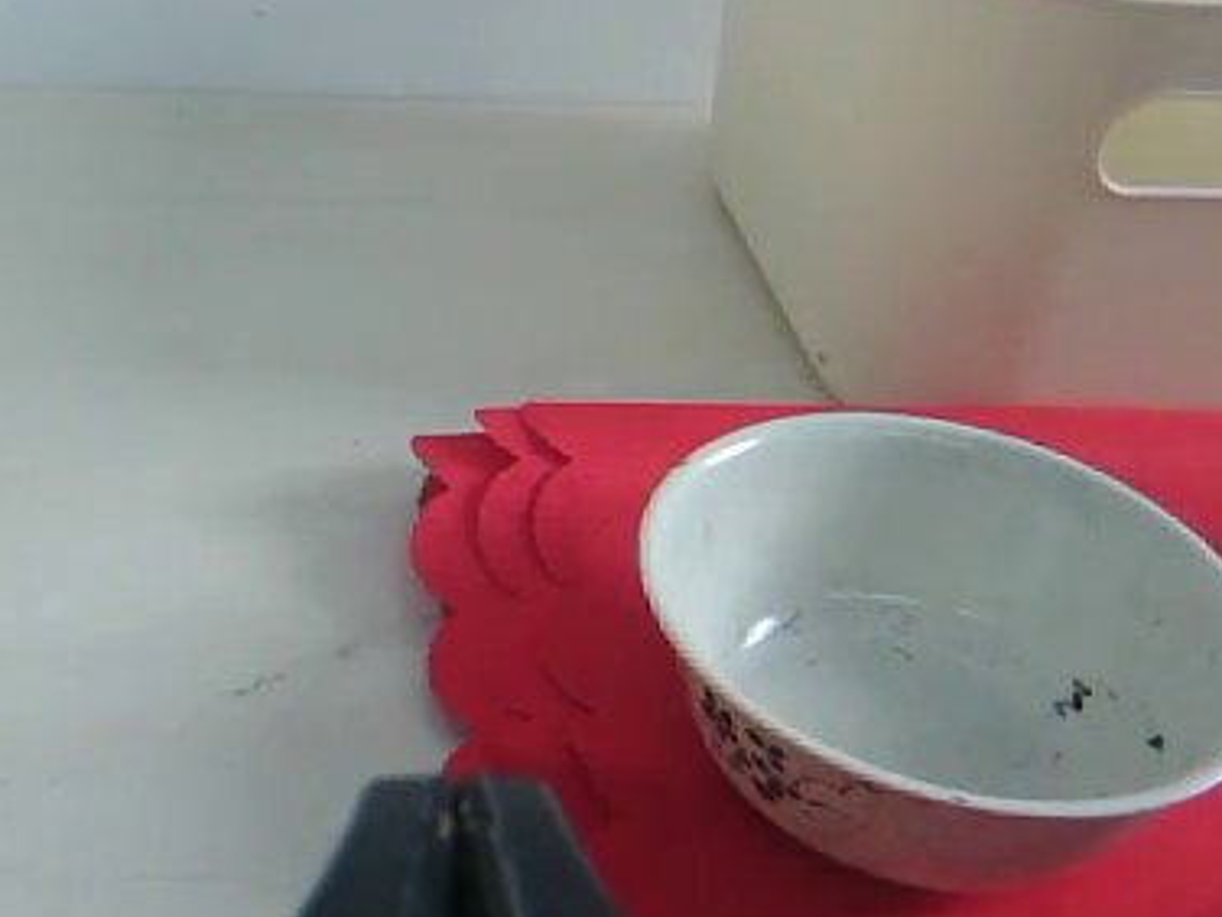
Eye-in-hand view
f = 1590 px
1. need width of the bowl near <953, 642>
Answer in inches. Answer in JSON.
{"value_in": 4.4}
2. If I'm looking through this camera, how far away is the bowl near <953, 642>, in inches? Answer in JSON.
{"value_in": 14.6}
